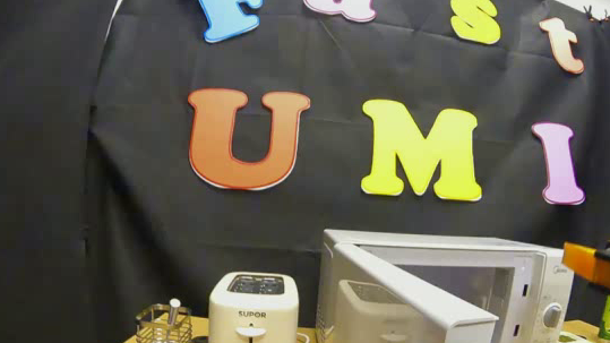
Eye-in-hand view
(1) Is it more than 43 cm from the camera to pixel (199,0)? Write 1 for yes and 0 for no.
Solution: 1
(2) Check whether pixel (146,219) lies at a greater depth than pixel (446,26). Write 1 for yes and 0 for no.
Solution: 0
(3) What's the camera depth reading for pixel (391,17)? Tell me briefly.
Solution: Looking through the camera, pixel (391,17) is about 97.0 cm away.
(4) What is the distance between pixel (391,17) and pixel (446,26), measured point to point? Tell me briefly.
Solution: From pixel (391,17) to pixel (446,26) it is 17.9 cm.
(5) does the camera sit more than 50 cm from pixel (402,232)
Write 1 for yes and 0 for no.
Solution: 1
(6) What's the camera-distance offset of pixel (432,52) beyond pixel (257,234)? Use a full sentence.
Solution: Pixel (432,52) is more remote from the camera than pixel (257,234) by 14.4 cm.
(7) What's the straight distance from pixel (432,52) over to pixel (402,232)? Tell me briefly.
Solution: Between pixel (432,52) and pixel (402,232), the distance is 59.6 cm.
